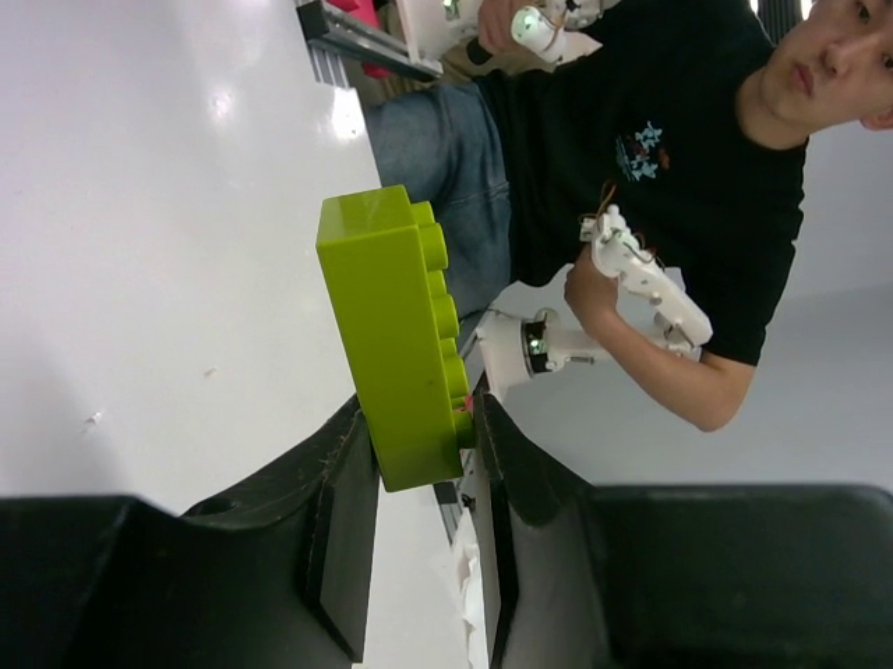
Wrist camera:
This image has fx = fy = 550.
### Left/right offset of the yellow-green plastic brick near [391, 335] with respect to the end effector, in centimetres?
0.6 cm left.

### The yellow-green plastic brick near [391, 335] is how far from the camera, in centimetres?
11.1 cm.

